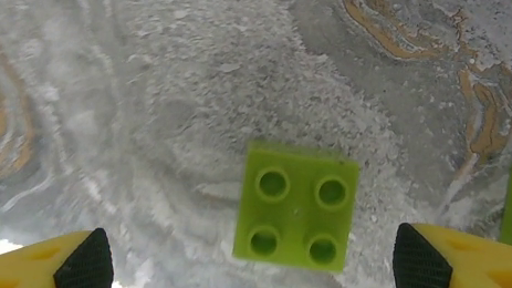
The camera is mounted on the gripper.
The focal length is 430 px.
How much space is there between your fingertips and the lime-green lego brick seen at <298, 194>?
~29 mm
